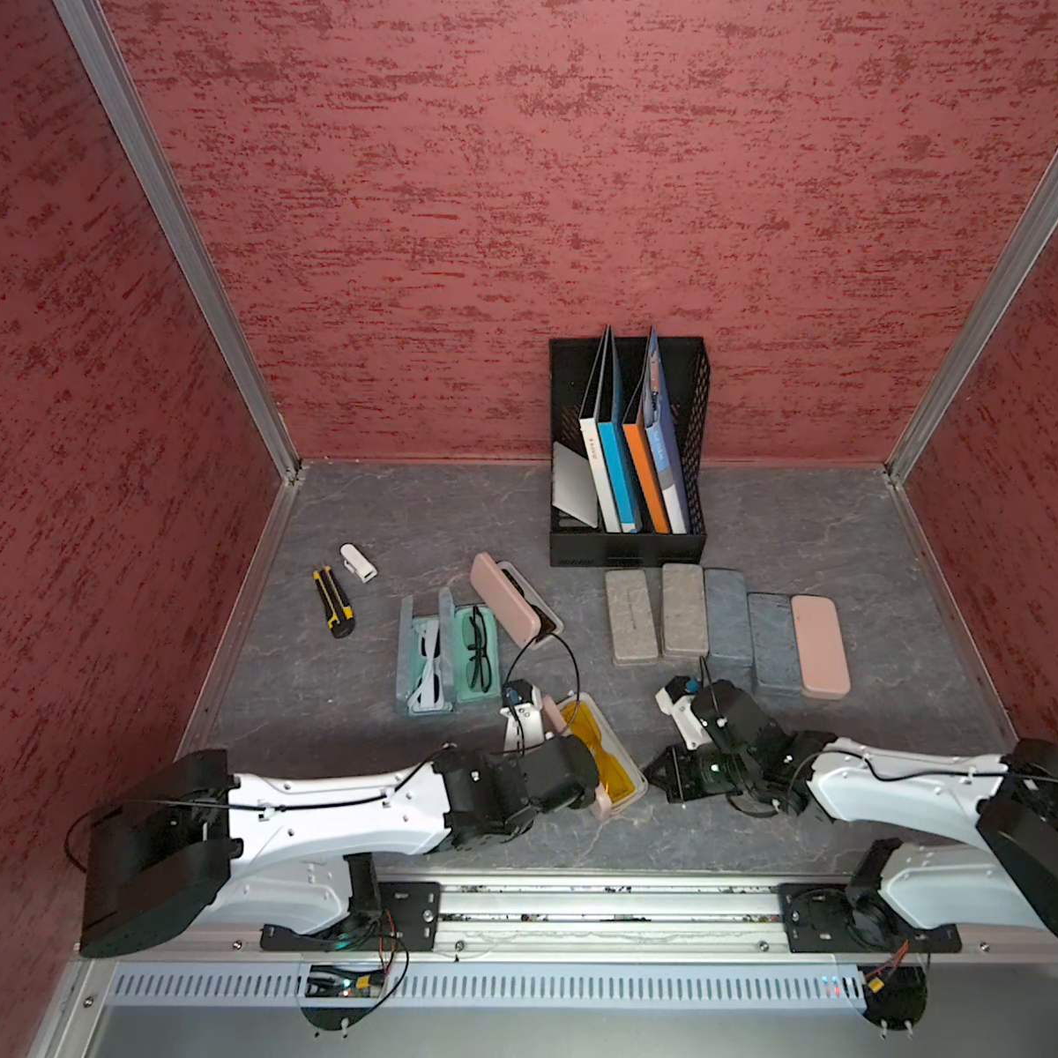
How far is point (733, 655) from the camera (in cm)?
94.4
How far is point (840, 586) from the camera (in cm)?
106.5
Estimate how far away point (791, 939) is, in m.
0.741
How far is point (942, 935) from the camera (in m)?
0.744
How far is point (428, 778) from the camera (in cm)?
56.2
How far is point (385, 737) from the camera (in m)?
0.891
